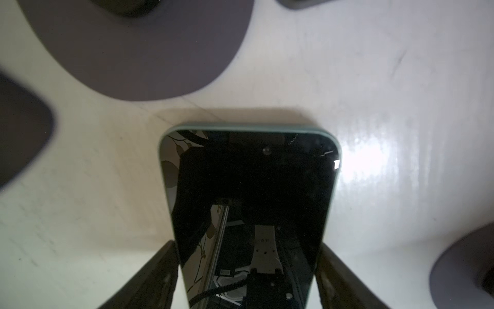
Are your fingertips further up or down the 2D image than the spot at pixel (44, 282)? up
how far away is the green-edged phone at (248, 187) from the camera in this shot approximately 75 millimetres
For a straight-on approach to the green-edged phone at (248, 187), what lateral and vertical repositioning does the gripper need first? 1 millimetre to the right / 42 millimetres up
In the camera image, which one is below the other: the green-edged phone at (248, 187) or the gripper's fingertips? the gripper's fingertips
